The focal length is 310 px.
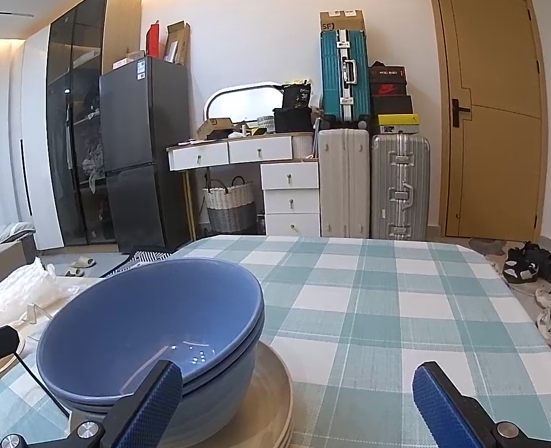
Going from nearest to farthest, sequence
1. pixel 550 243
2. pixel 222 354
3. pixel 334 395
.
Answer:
pixel 222 354 → pixel 334 395 → pixel 550 243

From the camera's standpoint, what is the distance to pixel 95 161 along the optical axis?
243.4cm

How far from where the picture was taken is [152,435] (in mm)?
74

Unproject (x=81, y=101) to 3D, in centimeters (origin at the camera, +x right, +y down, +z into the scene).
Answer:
(-176.9, -120.5, 230.7)

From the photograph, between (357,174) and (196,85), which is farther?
(196,85)

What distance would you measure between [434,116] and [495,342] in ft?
7.357

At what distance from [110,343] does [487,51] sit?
2.855 metres

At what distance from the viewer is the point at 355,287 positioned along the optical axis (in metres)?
0.499

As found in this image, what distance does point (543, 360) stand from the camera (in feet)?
0.826

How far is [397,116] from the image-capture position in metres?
1.840

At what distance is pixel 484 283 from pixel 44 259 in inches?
142.62

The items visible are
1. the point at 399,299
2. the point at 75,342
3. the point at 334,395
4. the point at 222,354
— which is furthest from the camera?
the point at 399,299

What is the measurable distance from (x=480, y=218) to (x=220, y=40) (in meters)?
2.624

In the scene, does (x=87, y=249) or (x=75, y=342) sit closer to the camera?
(x=75, y=342)

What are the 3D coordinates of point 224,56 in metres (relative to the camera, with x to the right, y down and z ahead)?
(-0.450, -1.437, 2.363)

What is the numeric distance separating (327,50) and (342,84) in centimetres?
27.3

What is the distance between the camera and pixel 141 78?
199.8cm

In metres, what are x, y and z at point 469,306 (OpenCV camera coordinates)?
(0.298, 0.117, 0.401)

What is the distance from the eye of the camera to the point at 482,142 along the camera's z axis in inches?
79.50

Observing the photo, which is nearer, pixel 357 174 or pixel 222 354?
pixel 222 354

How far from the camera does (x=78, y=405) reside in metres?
0.121

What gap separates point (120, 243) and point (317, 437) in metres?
2.632

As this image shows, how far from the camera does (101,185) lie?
2.478 metres
